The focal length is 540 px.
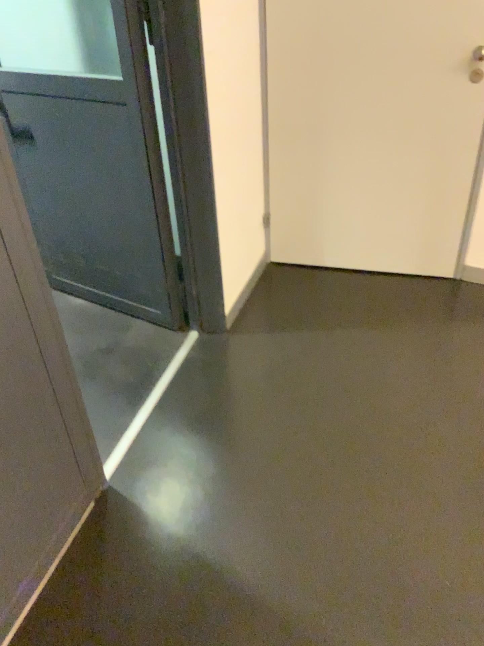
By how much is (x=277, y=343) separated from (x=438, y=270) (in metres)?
0.94

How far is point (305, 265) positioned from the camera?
2.84 metres

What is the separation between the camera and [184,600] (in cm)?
141

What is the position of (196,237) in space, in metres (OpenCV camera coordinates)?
(-0.18, -0.31, 2.14)

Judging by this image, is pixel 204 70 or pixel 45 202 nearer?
pixel 204 70

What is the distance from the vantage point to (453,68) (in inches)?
84.9

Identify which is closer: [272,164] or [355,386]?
[355,386]

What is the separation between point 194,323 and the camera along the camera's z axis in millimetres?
2400

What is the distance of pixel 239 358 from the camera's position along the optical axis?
7.34ft

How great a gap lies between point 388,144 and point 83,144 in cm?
130

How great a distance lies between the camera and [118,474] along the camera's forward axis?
177 centimetres

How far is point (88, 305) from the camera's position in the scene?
8.73 ft

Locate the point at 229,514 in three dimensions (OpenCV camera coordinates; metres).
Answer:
(-0.03, 0.59, 1.62)

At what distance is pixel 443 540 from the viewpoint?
1.52 metres

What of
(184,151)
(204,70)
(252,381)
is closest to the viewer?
(204,70)

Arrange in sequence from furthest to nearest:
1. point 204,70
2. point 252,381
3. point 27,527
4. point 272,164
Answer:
point 272,164, point 252,381, point 204,70, point 27,527

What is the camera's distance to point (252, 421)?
6.34ft

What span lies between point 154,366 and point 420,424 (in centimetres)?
106

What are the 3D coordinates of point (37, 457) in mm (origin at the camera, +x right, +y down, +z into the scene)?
(-515, 357, 1372)

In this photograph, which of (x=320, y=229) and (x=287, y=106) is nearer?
(x=287, y=106)

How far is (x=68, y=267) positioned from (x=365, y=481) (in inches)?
68.0

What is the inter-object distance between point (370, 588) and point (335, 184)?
1.76 meters

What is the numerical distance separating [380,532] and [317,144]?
1.69 metres
